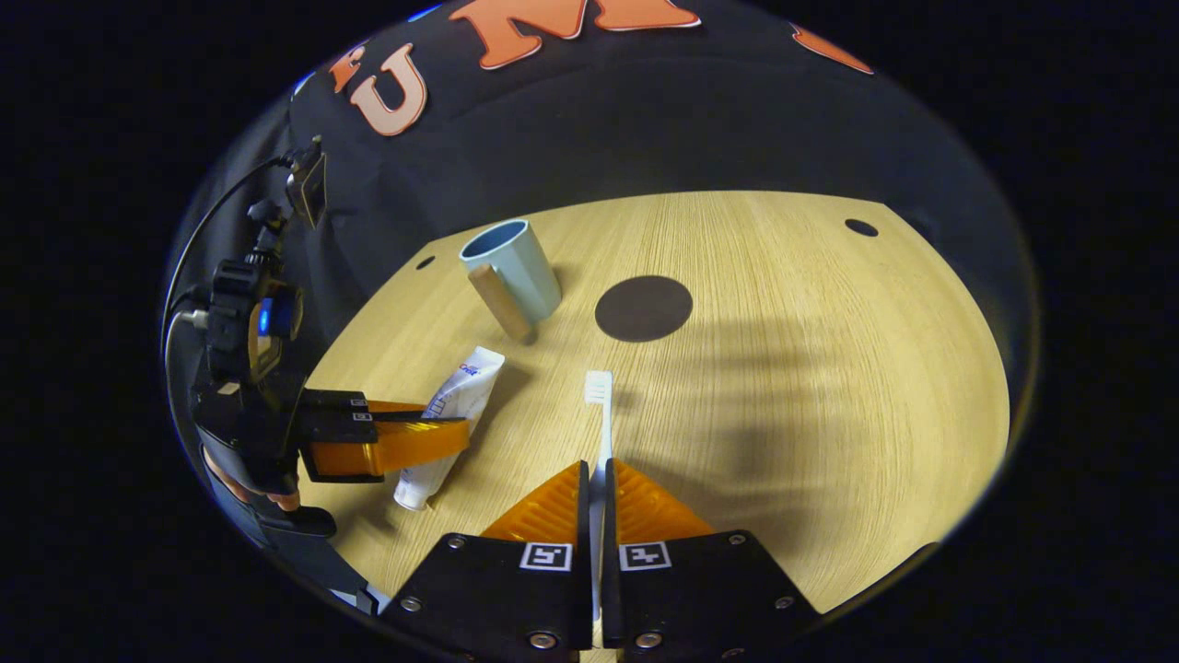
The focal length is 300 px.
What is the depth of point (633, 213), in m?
0.411
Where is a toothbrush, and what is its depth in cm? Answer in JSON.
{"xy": [600, 378], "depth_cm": 17.3}
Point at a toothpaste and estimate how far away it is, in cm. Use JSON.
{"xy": [461, 399], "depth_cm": 19.6}
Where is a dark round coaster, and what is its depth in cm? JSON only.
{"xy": [645, 307], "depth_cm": 26.6}
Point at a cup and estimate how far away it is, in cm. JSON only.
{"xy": [509, 270], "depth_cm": 25.2}
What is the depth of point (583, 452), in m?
0.189
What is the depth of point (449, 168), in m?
0.444
